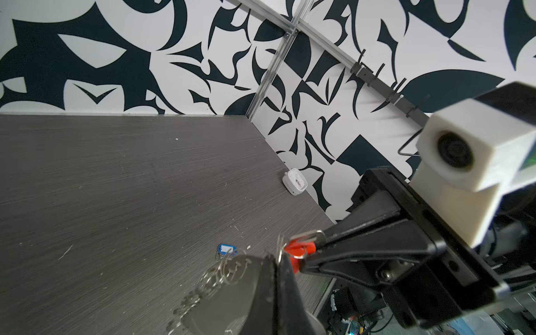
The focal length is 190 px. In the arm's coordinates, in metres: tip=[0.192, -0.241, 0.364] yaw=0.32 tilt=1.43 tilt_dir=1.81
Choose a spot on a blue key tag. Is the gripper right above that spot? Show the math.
Blue key tag: pixel (227, 250)
Where the gripper would land: below the picture
Gap right in the picture ≈ 0.069 m
Gap up in the picture ≈ 0.198 m
Picture right, in the arm's axes = (cos(yaw), sin(yaw)) = (cos(0.32), sin(0.32)) = (0.949, 0.315)
Picture up, in the arm's axes = (-sin(yaw), cos(yaw)) = (-0.315, 0.949)
Move = gap right × picture right + gap up × picture up = 0.069 × (0.949, 0.315) + 0.198 × (-0.315, 0.949) = (0.003, 0.210) m
Goal = tip + move = (0.192, -0.241) + (0.003, 0.210) = (0.195, -0.031) m
Length of the move = √(0.003² + 0.210²) = 0.210 m
Lined up (within 0.02 m)? 0.210 ≥ 0.02, so no
